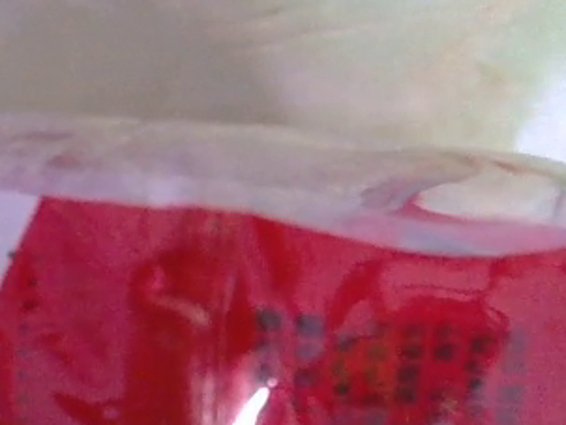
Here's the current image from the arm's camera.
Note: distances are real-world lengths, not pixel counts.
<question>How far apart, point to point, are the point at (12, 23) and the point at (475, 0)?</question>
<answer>roughly 6.6 centimeters</answer>
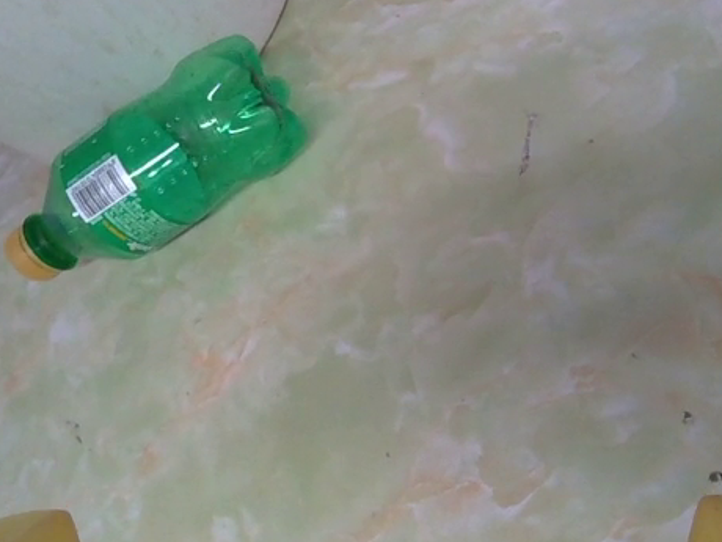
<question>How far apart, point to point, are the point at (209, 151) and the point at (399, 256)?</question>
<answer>roughly 9.2 centimeters</answer>
